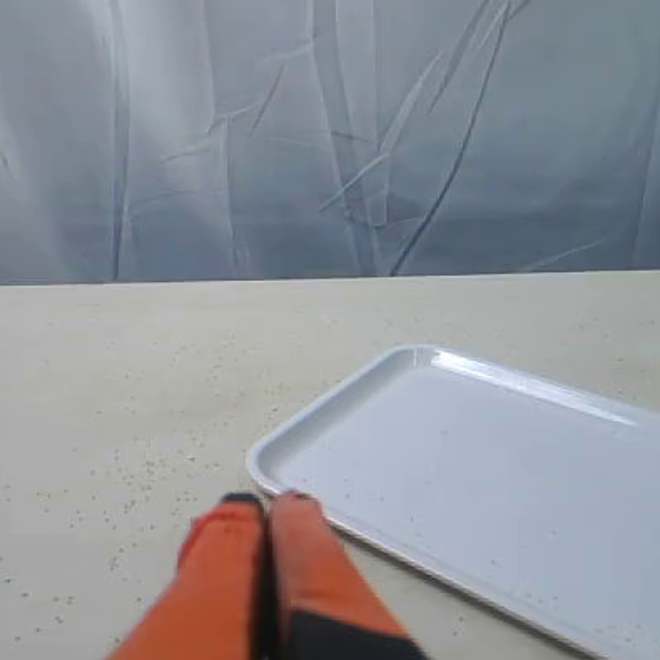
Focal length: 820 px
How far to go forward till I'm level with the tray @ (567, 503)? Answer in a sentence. Moving straight along its axis, the tool tip reaches the level of the tray @ (567, 503) after 26.5 centimeters.
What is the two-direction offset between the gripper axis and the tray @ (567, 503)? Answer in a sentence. Aligning the claw with the tray @ (567, 503) in the gripper's own frame takes 15.5 centimeters right and 15.9 centimeters down.
